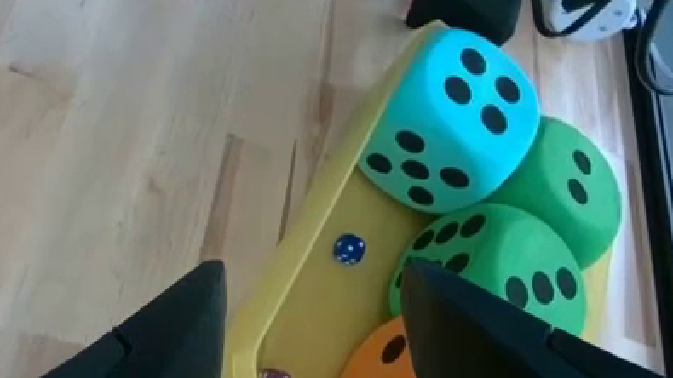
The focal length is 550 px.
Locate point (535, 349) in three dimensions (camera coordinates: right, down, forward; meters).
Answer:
(0.025, 0.020, 0.072)

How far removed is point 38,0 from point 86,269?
0.15 meters

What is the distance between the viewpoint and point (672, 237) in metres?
0.52

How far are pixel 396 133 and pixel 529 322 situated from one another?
242 mm

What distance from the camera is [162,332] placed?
7.3 centimetres

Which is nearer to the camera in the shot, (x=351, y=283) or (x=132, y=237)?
(x=132, y=237)

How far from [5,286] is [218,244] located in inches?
4.21

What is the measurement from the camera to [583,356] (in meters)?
0.07

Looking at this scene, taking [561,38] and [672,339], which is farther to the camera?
[561,38]

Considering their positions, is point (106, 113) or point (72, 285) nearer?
point (72, 285)

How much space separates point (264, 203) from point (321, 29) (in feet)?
0.47

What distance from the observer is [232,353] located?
27.5cm

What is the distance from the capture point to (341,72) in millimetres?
392

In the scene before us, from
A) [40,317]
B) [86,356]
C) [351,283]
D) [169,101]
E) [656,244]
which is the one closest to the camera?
[86,356]

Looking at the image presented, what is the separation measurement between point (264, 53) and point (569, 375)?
321mm

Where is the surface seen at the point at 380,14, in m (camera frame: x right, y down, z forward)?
(0.032, -0.133, 0.435)

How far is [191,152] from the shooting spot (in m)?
0.31

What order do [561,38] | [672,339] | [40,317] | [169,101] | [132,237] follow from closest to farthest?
1. [40,317]
2. [132,237]
3. [169,101]
4. [672,339]
5. [561,38]

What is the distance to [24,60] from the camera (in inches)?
10.68

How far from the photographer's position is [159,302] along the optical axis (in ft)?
0.27

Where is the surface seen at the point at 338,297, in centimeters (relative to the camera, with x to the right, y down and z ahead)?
(0.0, 6.3, 32.7)

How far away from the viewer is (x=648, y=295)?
504mm

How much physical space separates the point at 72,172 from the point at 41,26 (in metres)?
0.08
